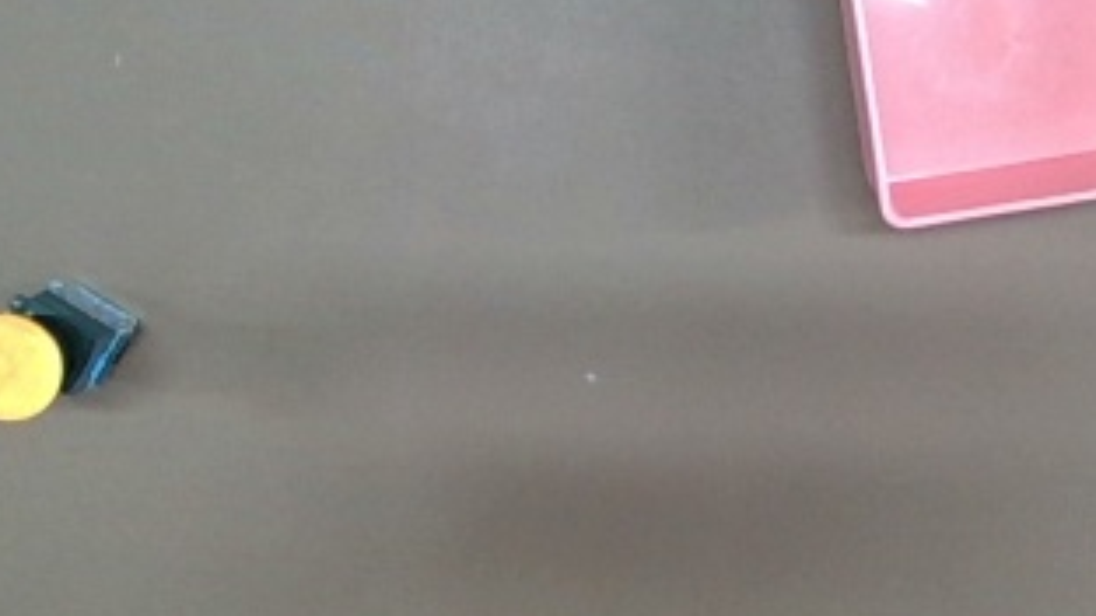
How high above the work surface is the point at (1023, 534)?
0 mm.
